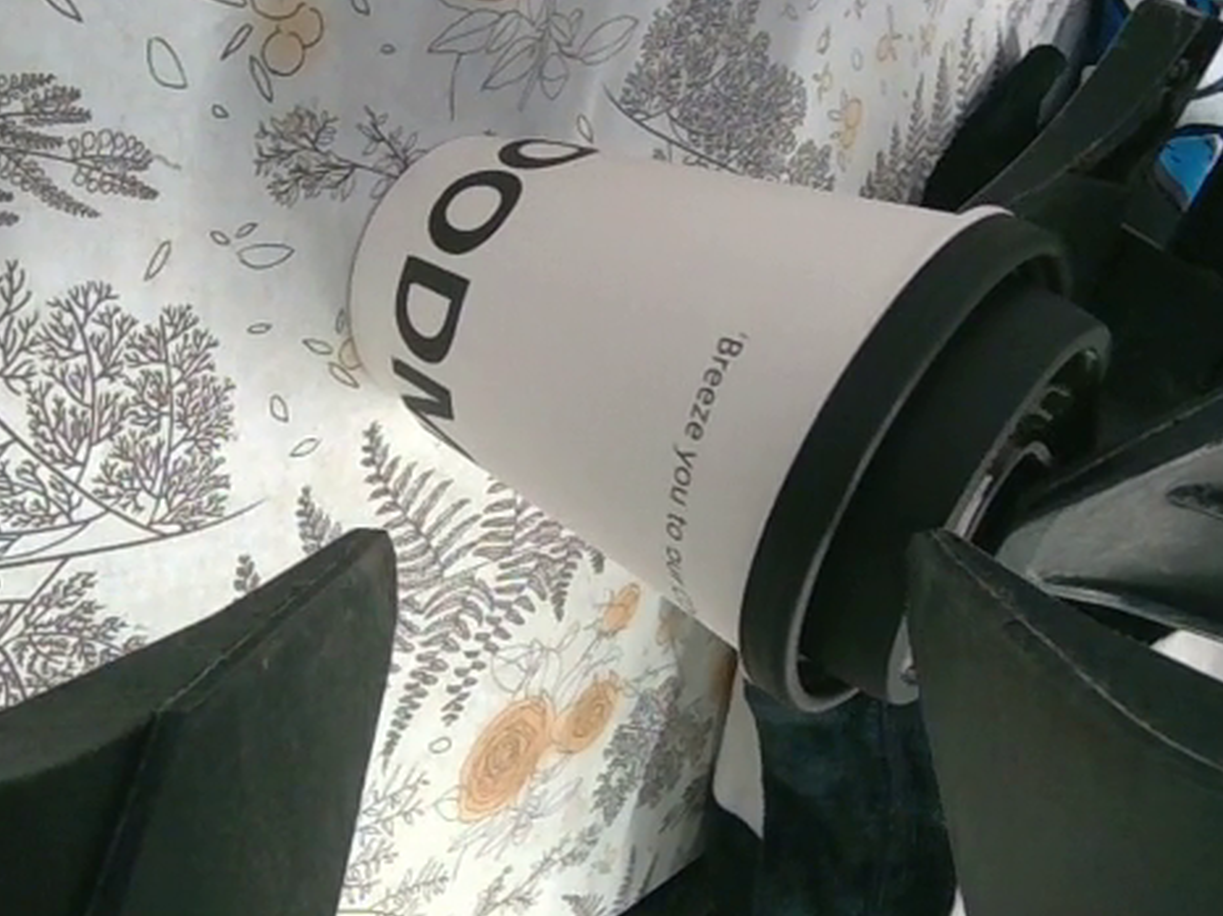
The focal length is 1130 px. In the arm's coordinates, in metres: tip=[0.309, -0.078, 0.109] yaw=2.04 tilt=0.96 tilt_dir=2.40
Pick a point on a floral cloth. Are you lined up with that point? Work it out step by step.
Floral cloth: pixel (30, 30)
Spot straight below the gripper: (207, 319)
Error right in the image ≈ -0.016 m
Error up in the image ≈ 0.054 m
Image right, in the arm's axes = (cos(yaw), sin(yaw)) = (cos(2.04), sin(2.04)) = (-0.452, 0.892)
Image up, in the arm's axes = (-sin(yaw), cos(yaw)) = (-0.892, -0.452)
Move = error right × image right + error up × image up = -0.016 × (-0.452, 0.892) + 0.054 × (-0.892, -0.452) = (-0.041, -0.039) m
New position = tip + move = (0.309, -0.078) + (-0.041, -0.039) = (0.268, -0.117) m
Length of the move = √((-0.041)² + (-0.039)²) = 0.057 m
Lined up (within 0.02 m)? 0.057 ≥ 0.02, so no
